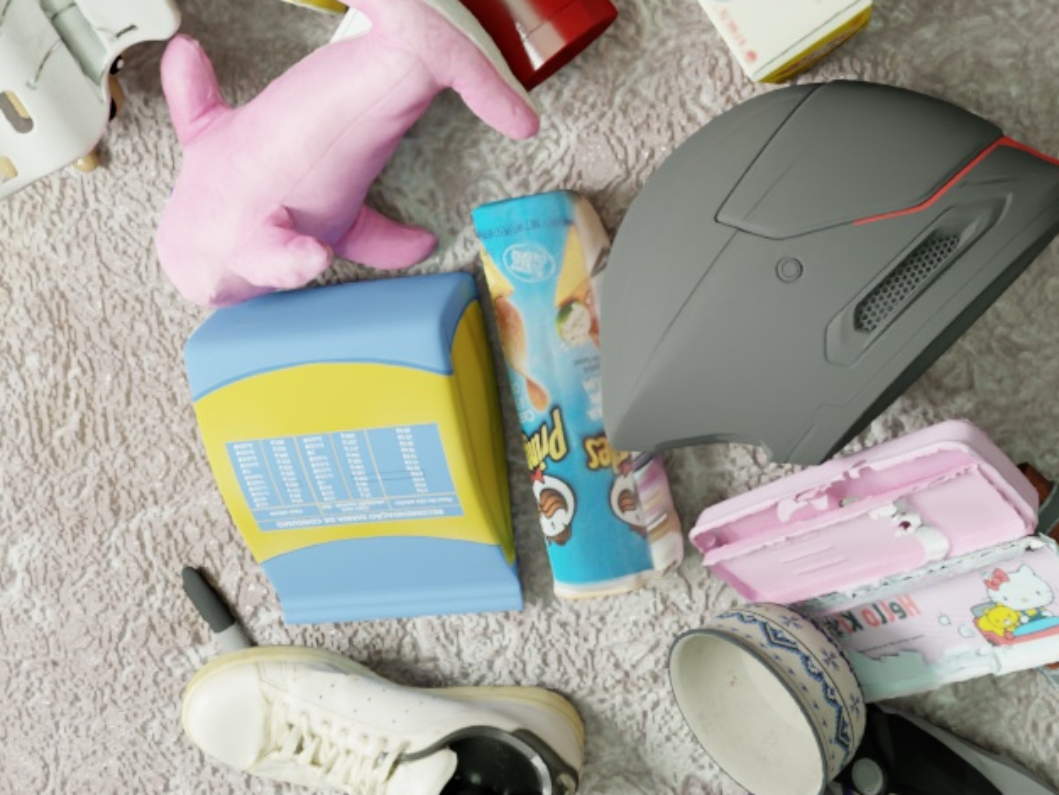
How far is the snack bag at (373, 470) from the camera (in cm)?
90.7
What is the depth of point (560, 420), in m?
0.844
